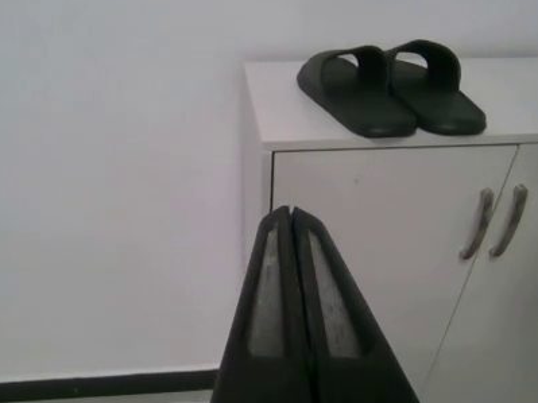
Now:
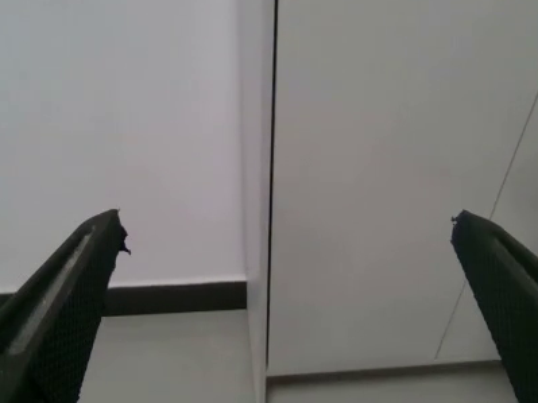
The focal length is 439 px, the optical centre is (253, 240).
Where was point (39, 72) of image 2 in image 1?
[79, 230]
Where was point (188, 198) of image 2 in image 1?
[196, 309]
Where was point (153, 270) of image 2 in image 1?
[167, 357]
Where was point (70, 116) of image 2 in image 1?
[103, 258]
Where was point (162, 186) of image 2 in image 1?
[176, 302]
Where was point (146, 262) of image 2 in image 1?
[161, 352]
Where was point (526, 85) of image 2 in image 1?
[446, 303]
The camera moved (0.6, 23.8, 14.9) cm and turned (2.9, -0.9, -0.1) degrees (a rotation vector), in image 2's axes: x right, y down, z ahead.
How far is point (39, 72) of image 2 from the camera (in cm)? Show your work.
Match in image 1: (79, 230)
Lens distortion: small
Corrected for the turn = (79, 230) rotated by (-2.9, 0.9, 0.1) degrees = (87, 252)
Shift in y = 252 - 72 = 180 px
Pixels from centre = 252 - 240 = 12 px
Depth = (focal length * move down - pixels from centre * move ahead) / shift = (439 * 23.8 - 12 * 14.9) / 180 = (10448.2 - 178.8) / 180 = 10269.4 / 180 = 57.1 cm
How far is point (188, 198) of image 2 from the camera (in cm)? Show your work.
Match in image 1: (196, 309)
Lens distortion: small
Corrected for the turn = (196, 309) rotated by (-2.9, 0.9, 0.1) degrees = (202, 332)
Shift in y = 332 - 198 = 134 px
Pixels from centre = 332 - 240 = 92 px
Depth = (focal length * move down - pixels from centre * move ahead) / shift = (439 * 23.8 - 92 * 14.9) / 134 = (10448.2 - 1370.8) / 134 = 9077.4 / 134 = 67.7 cm
